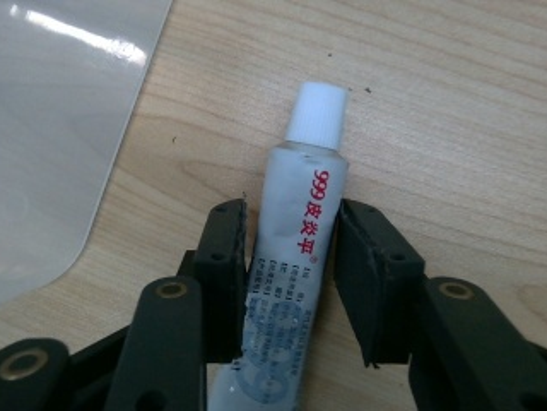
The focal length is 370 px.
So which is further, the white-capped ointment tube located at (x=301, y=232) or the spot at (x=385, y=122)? The spot at (x=385, y=122) sits farther back.
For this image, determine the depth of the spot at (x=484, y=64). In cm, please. It's roughly 11 centimetres from the lens.
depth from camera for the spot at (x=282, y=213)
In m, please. The spot at (x=282, y=213) sits about 0.08 metres away.
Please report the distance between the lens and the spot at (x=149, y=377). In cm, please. Approximately 5 centimetres.
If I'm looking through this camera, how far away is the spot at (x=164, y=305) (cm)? Approximately 6 centimetres.
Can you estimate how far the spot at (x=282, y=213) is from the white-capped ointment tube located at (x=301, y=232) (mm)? About 6 millimetres, straight-line.
